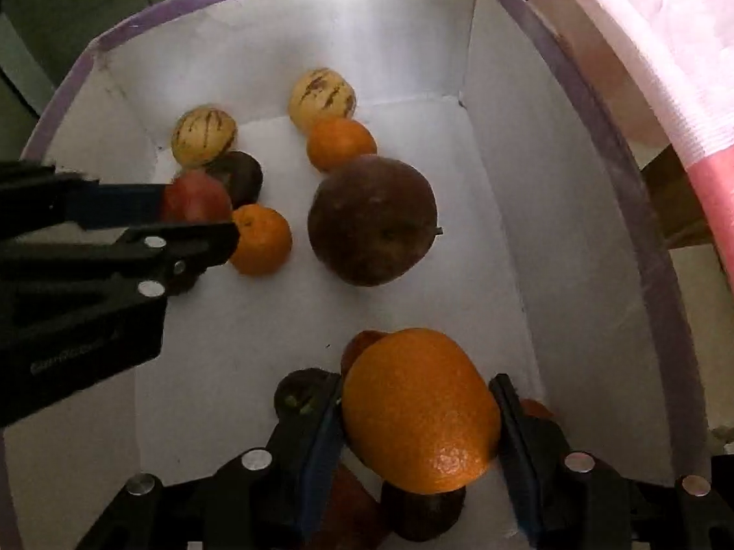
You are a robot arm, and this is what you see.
between the large orange and the red fruit which is further from camera Answer: red fruit
would the large orange be more than 81 mm across Answer: no
Let me know the depth of the big dark red apple. [mm] Roughly is fine. Answer: 167
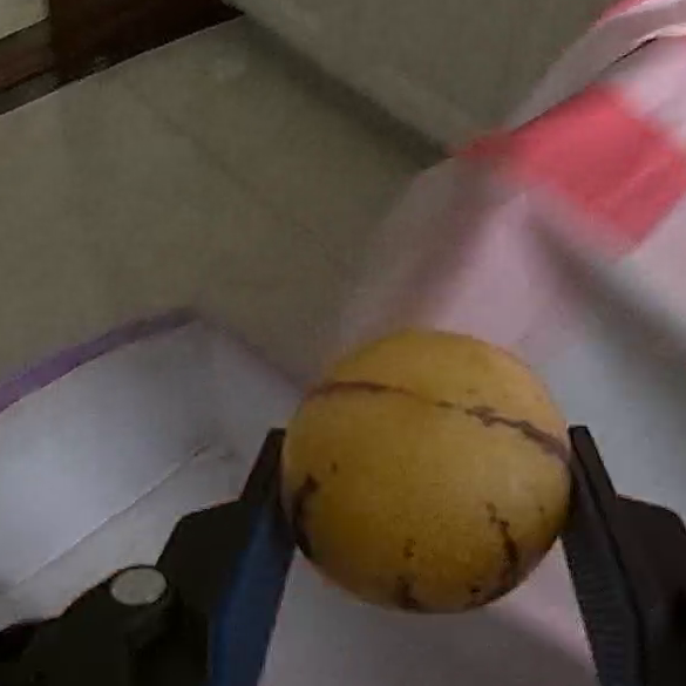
would the yellow fruit be more than 27 mm across Answer: yes
Let me know the depth of the yellow fruit. [mm] Roughly is fine. Answer: 92
